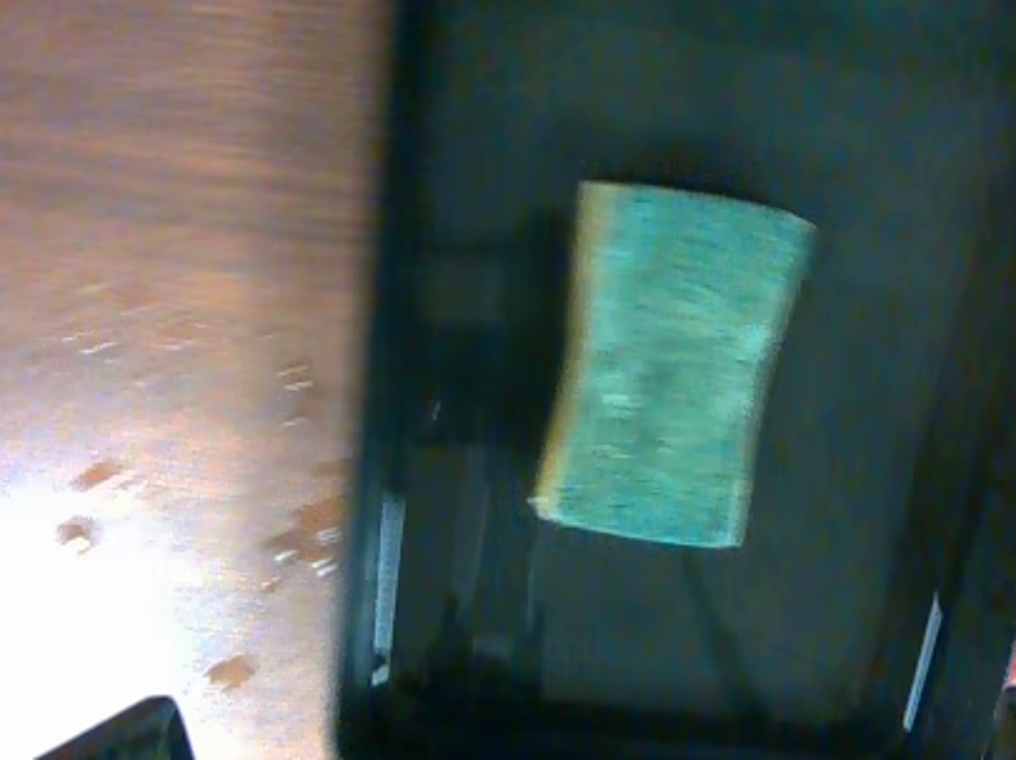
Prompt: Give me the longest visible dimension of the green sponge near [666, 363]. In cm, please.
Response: I make the green sponge near [666, 363] about 9.6 cm.

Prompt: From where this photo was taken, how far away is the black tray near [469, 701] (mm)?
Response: About 267 mm.

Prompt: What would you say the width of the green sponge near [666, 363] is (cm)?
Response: My estimate is 5.5 cm.

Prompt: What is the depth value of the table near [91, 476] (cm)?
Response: I'd estimate 24.3 cm.

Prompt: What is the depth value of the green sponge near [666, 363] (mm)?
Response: 219 mm from the camera.

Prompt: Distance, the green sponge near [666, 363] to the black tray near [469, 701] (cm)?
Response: approx 13.1 cm

